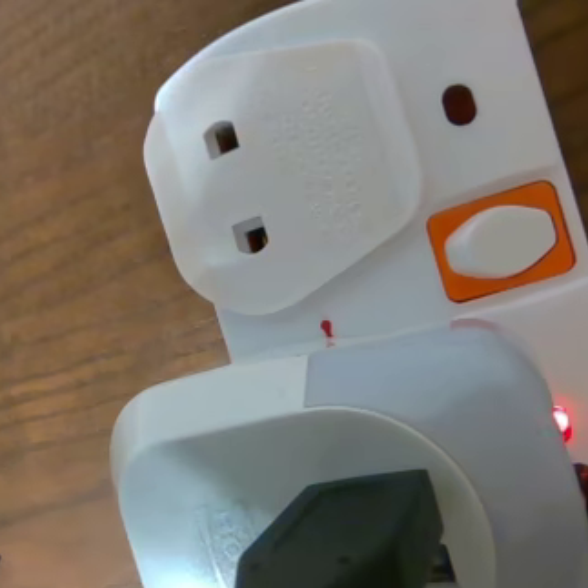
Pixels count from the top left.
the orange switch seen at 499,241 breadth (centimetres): 2.1
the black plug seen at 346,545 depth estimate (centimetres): 5.5
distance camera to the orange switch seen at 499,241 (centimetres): 9.6
